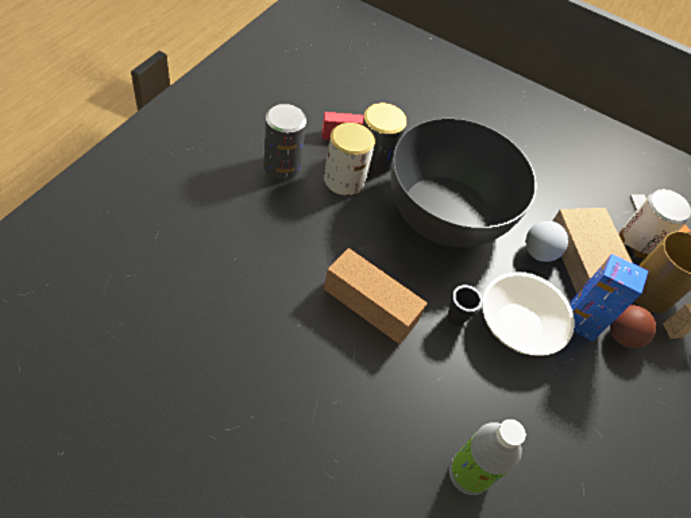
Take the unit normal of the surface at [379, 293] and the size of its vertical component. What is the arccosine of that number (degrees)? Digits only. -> 0
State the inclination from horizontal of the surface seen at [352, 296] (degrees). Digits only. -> 89
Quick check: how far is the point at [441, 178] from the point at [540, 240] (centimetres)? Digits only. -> 21.9
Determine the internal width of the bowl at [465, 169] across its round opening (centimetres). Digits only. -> 23.5
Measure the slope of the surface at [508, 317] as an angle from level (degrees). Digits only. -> 0
